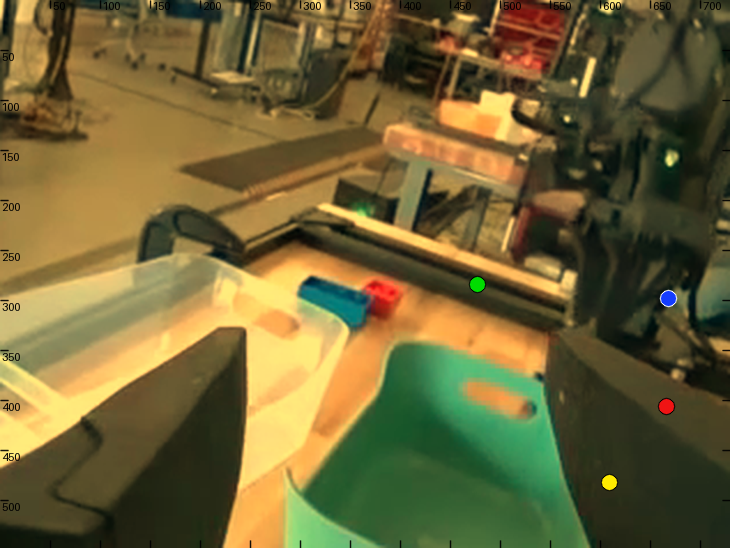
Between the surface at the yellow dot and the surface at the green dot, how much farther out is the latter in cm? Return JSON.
{"answer_cm": 70.6}
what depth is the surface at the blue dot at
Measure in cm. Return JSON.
{"answer_cm": 71.3}
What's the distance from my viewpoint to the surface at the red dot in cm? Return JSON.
{"answer_cm": 8.2}
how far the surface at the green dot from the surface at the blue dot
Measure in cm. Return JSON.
{"answer_cm": 18.8}
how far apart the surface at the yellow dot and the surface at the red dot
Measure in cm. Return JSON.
{"answer_cm": 1.4}
